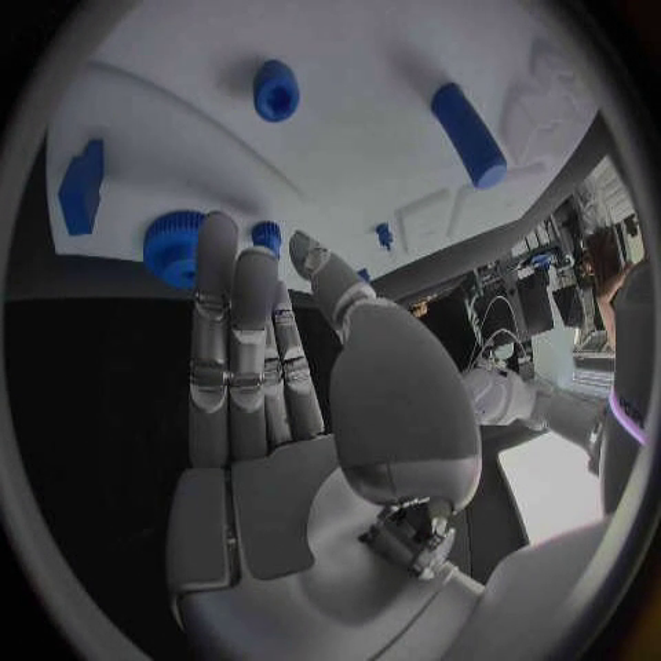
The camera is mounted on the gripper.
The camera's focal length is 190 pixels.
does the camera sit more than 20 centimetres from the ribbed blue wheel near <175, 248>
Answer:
No.
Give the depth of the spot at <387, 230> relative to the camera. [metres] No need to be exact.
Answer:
0.16 metres.
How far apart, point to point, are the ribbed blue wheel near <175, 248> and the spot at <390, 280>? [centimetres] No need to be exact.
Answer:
39 centimetres.
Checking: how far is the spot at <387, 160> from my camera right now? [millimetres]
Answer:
89 millimetres.
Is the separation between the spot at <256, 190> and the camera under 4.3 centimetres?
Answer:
No.
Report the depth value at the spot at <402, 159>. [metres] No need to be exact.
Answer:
0.09 metres.
